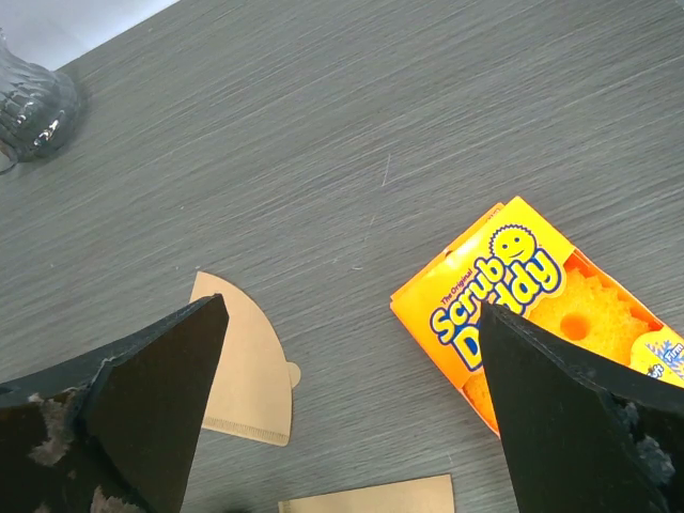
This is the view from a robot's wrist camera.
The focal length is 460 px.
Q1. If I flick the orange Scrub Daddy package sideways toward whichever left-or-right border of the image is closest, does it go left or right?
A1. Right.

Q2. Were the orange Scrub Daddy package swapped with the brown paper coffee filter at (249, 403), would the orange Scrub Daddy package move toward the left side of the frame?
A2. Yes.

Q3. If I slice the image with a vertical cut through the gripper, which piece, right or left, would not contain the brown paper coffee filter?
A3. Right.

